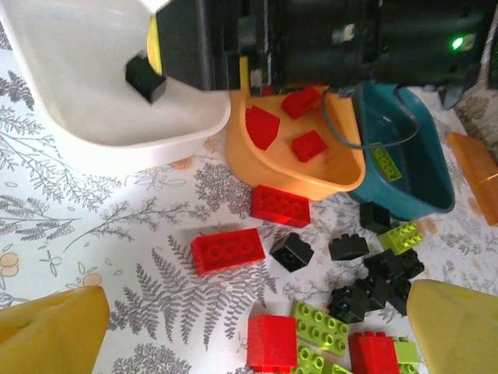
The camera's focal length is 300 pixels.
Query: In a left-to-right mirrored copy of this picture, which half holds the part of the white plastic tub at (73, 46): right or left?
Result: right
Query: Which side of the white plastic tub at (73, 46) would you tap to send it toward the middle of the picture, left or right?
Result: left
